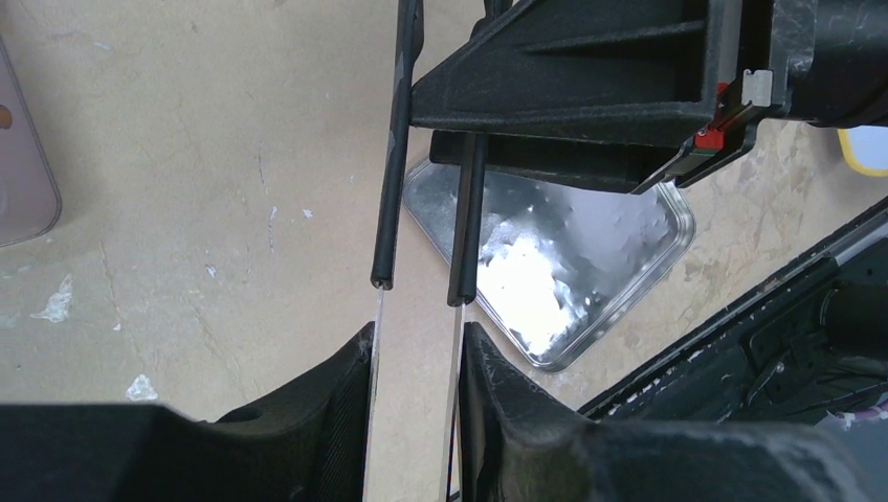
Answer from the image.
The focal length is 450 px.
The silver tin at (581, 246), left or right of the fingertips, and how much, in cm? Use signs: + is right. +11.0
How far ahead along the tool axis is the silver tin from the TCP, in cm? 16.1
